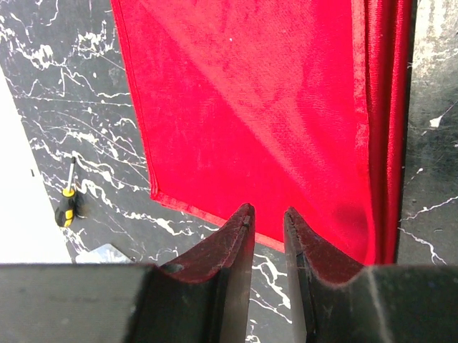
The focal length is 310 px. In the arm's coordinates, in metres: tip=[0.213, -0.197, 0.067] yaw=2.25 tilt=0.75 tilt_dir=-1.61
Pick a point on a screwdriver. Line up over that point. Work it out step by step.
Screwdriver: pixel (66, 209)
Spot straight below the gripper: (317, 176)
Gap right in the image ≈ -0.408 m
Gap up in the image ≈ -0.159 m
Image right, in the arm's axes = (cos(yaw), sin(yaw)) = (cos(2.25), sin(2.25)) = (-0.628, 0.778)
Image up, in the arm's axes = (-sin(yaw), cos(yaw)) = (-0.778, -0.628)
Move = gap right × image right + gap up × image up = -0.408 × (-0.628, 0.778) + (-0.159) × (-0.778, -0.628) = (0.380, -0.218) m
Goal = tip + move = (0.213, -0.197) + (0.380, -0.218) = (0.593, -0.415) m
Distance to move = √(0.380² + (-0.218)²) = 0.438 m
Lined up before the move (within 0.02 m)? 0.438 ≥ 0.02, so no
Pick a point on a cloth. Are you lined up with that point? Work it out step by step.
Cloth: pixel (268, 78)
Spot straight below the gripper: (317, 176)
Gap right in the image ≈ -0.037 m
Gap up in the image ≈ 0.054 m
Image right, in the arm's axes = (cos(yaw), sin(yaw)) = (cos(2.25), sin(2.25)) = (-0.628, 0.778)
Image up, in the arm's axes = (-sin(yaw), cos(yaw)) = (-0.778, -0.628)
Move = gap right × image right + gap up × image up = -0.037 × (-0.628, 0.778) + 0.054 × (-0.778, -0.628) = (-0.019, -0.063) m
Goal = tip + move = (0.213, -0.197) + (-0.019, -0.063) = (0.194, -0.260) m
Distance to move = √((-0.019)² + (-0.063)²) = 0.066 m
Lined up (within 0.02 m)? 0.066 ≥ 0.02, so no
